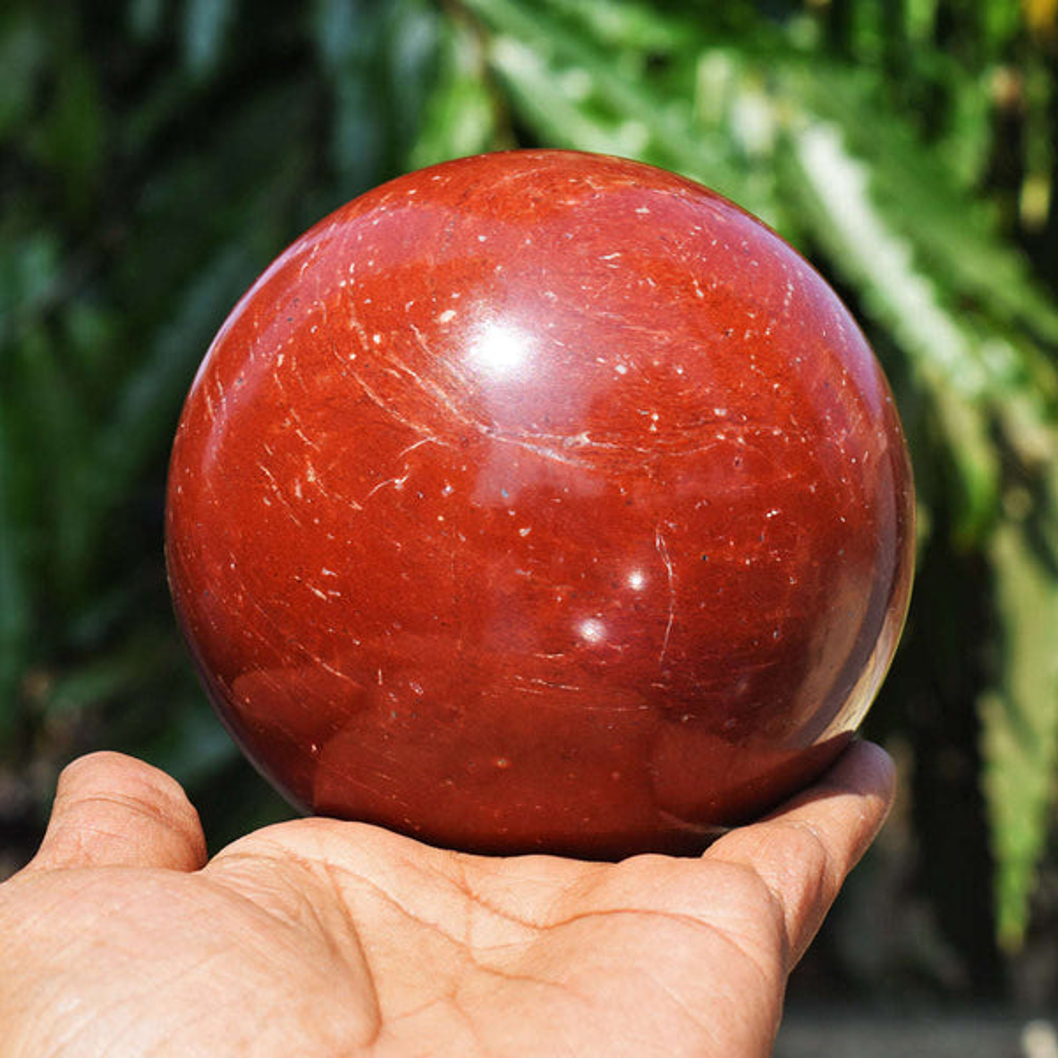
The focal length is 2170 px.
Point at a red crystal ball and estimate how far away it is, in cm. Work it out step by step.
Pixel: (538, 512)
Edges: (173, 485), (908, 538)
Span in pixels = √((908 − 173)² + (538 − 485)²) = 737 px
Actual span ≈ 10.4 cm
Depth = focal length × actual span / span in pixels = 2170 × 10.4 / 737 = 30.6 cm
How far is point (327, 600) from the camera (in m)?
0.31
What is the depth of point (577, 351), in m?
0.30
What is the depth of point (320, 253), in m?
0.32
